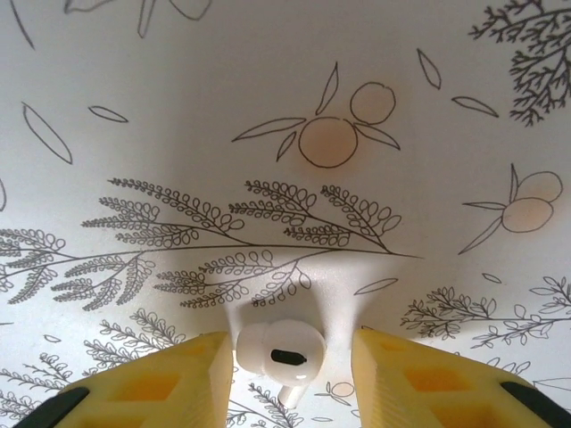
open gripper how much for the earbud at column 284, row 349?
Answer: around 2.0 centimeters
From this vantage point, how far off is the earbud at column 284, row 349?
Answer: around 8.4 centimeters
